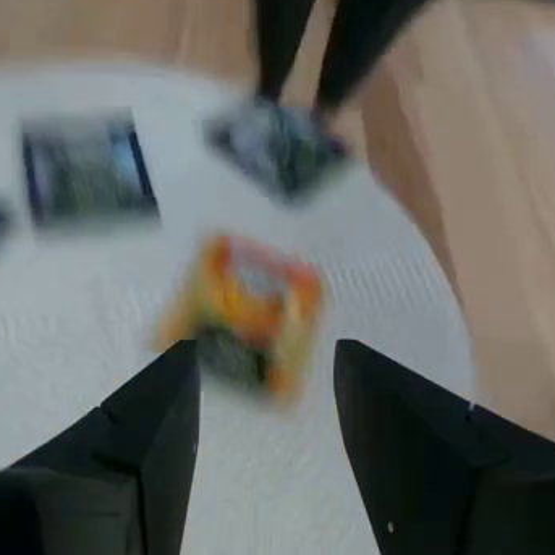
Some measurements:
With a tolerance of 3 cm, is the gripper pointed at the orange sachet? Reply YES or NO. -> NO
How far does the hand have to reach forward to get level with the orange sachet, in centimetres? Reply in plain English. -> Looks like 13.6 cm.
